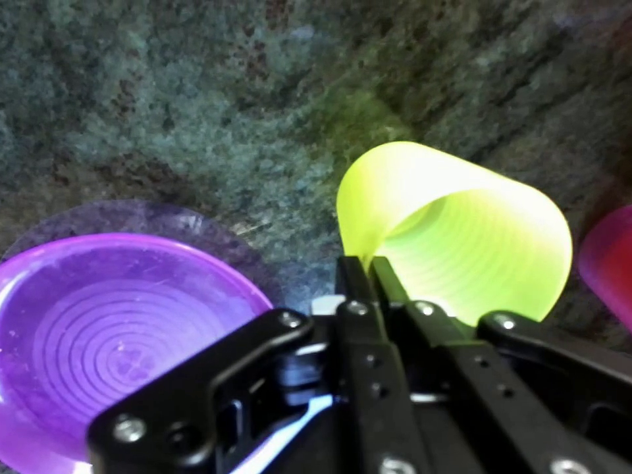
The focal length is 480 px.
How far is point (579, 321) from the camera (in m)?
0.31
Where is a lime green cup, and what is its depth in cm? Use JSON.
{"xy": [474, 257], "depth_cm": 21.1}
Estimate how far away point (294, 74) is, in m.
0.22
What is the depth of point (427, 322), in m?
0.12
